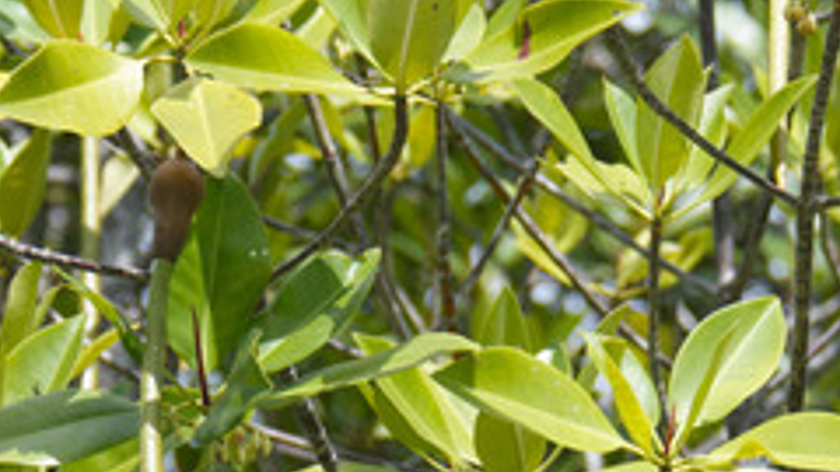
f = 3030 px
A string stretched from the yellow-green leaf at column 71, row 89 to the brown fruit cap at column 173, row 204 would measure 0.10 m.
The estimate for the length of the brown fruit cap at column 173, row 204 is 0.06 m.
